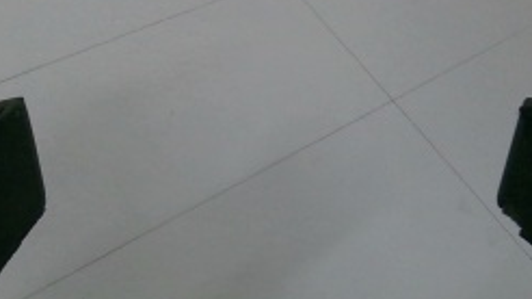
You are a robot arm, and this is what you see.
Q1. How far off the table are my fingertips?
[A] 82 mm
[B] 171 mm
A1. A

